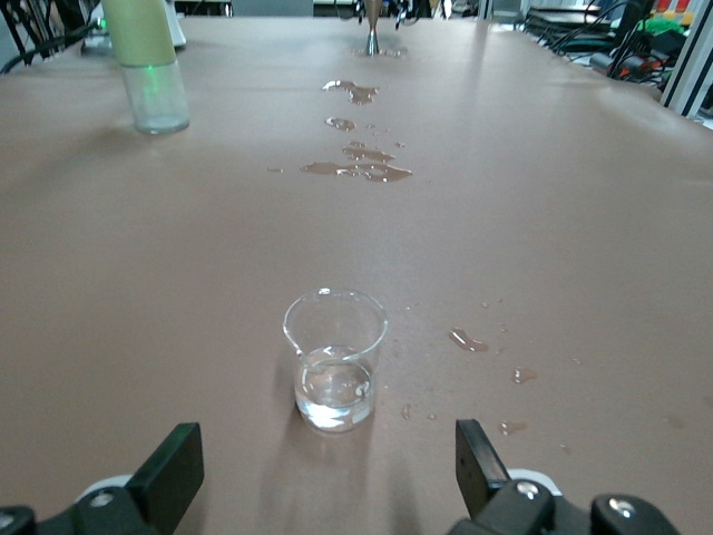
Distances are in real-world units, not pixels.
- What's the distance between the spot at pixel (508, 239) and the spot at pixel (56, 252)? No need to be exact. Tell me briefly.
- About 38 centimetres, straight-line.
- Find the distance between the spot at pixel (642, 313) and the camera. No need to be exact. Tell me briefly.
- Approximately 30 centimetres.
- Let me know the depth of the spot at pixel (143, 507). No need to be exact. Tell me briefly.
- Maybe 11 centimetres.
